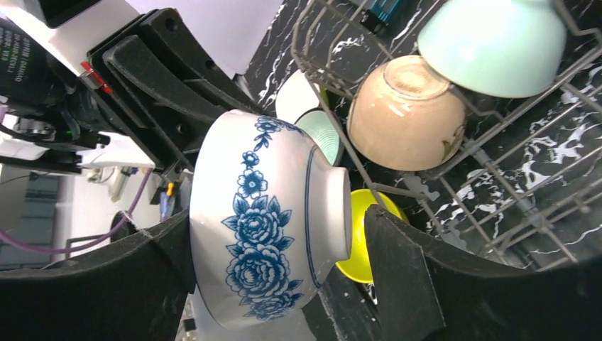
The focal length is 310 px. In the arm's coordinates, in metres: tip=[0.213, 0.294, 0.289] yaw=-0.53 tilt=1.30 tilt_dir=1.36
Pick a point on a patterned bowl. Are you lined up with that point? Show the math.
Patterned bowl: pixel (270, 200)
Where the gripper would land if lowered straight down: (481, 236)
Offset right in the image: about 0.017 m, after correcting for the viewing angle (in raw pixels, the point is left of the landing spot)
Offset up in the image: about -0.001 m
Image right, in the arm's axes = (cos(yaw), sin(yaw)) = (cos(-0.53), sin(-0.53)) = (0.863, -0.506)
Image up, in the arm's axes = (-sin(yaw), cos(yaw)) = (0.506, 0.863)
Move = offset right * image right + offset up * image up = 0.017 * (0.863, -0.506) + (-0.001) * (0.506, 0.863) = (0.014, -0.009) m
New position = tip + move = (0.213, 0.294) + (0.014, -0.009) = (0.227, 0.285) m
Length of the move = sqrt(0.014^2 + (-0.009)^2) = 0.017 m
Lined up (within 0.02 m)? 0.017 < 0.02, so yes
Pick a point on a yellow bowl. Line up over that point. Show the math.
Yellow bowl: pixel (356, 269)
Where the gripper would land if lowered straight down: (481, 236)
Offset right in the image: about -0.142 m
Offset up in the image: about -0.033 m
Image right, in the arm's axes = (cos(yaw), sin(yaw)) = (cos(-0.53), sin(-0.53)) = (0.863, -0.506)
Image up, in the arm's axes = (-sin(yaw), cos(yaw)) = (0.506, 0.863)
Move = offset right * image right + offset up * image up = -0.142 * (0.863, -0.506) + (-0.033) * (0.506, 0.863) = (-0.139, 0.043) m
New position = tip + move = (0.213, 0.294) + (-0.139, 0.043) = (0.074, 0.337) m
Length of the move = sqrt((-0.139)^2 + 0.043^2) = 0.145 m
Lined up before moving (within 0.02 m)? 0.145 >= 0.02, so no
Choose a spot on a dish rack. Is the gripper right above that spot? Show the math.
Dish rack: pixel (536, 218)
Where the gripper would land if lowered straight down: (481, 236)
Offset right in the image: about 0.059 m
Offset up in the image: about 0.009 m
Image right, in the arm's axes = (cos(yaw), sin(yaw)) = (cos(-0.53), sin(-0.53)) = (0.863, -0.506)
Image up, in the arm's axes = (-sin(yaw), cos(yaw)) = (0.506, 0.863)
Move = offset right * image right + offset up * image up = 0.059 * (0.863, -0.506) + 0.009 * (0.506, 0.863) = (0.055, -0.022) m
New position = tip + move = (0.213, 0.294) + (0.055, -0.022) = (0.268, 0.272) m
Length of the move = sqrt(0.055^2 + (-0.022)^2) = 0.059 m
Lined up (within 0.02 m)? 0.059 >= 0.02, so no
